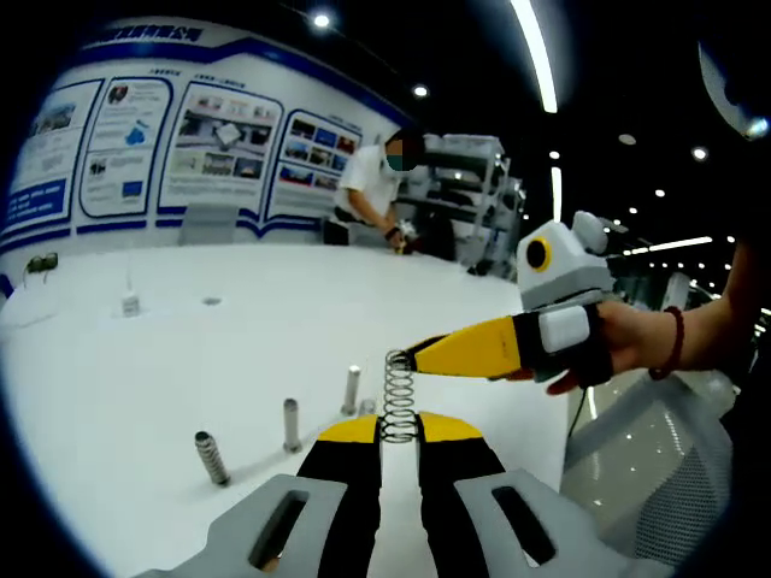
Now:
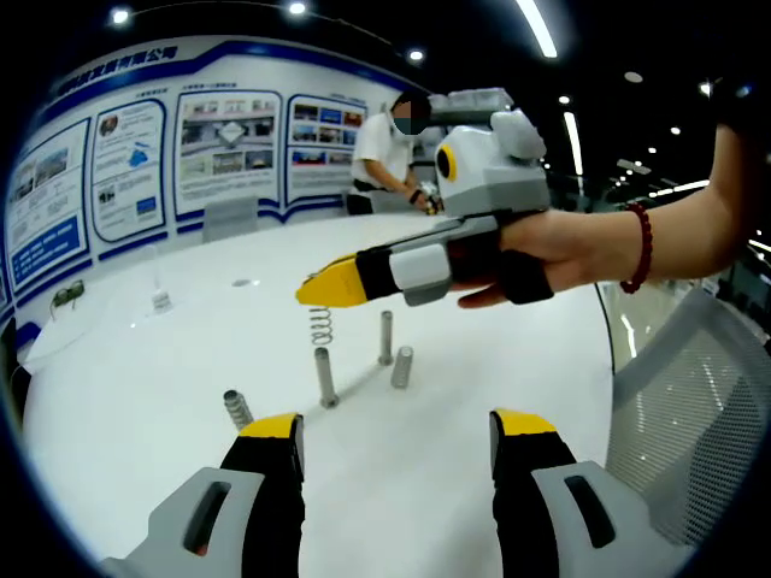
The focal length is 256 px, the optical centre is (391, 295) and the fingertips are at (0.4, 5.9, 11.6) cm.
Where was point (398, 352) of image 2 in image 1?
[361, 404]
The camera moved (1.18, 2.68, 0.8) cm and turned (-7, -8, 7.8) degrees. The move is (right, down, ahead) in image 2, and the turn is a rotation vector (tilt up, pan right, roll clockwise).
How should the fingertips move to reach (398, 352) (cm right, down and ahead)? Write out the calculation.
Match in image 1: (361, 404)
Lens distortion: too large to triangulate
Depth ≈ 26.9 cm
Right of the camera = (x - centre x) * depth / focal length = (398 - 391) * 26.9 / 256 = 0.7 cm
Down from the camera = (y - centre y) * depth / focal length = (352 - 295) * 26.9 / 256 = 6.0 cm
Offset = (right, down, depth) - fingertips = (0.7, 6.0, 26.9) - (0.4, 5.9, 11.6) = (0.3, 0.1, 15.3) cm
Between the fingers? no
